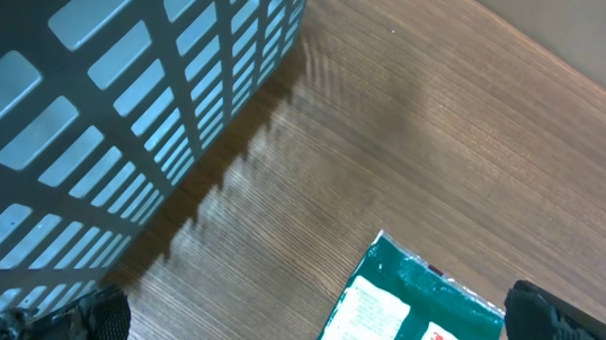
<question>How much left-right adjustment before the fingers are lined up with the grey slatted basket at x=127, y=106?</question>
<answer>Left 0.079 meters</answer>
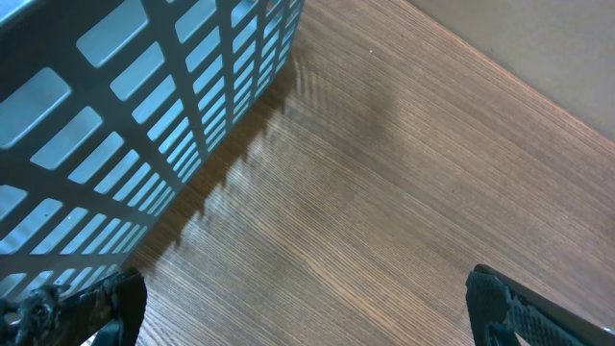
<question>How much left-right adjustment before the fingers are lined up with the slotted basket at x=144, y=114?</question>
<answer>Left 0.078 meters</answer>
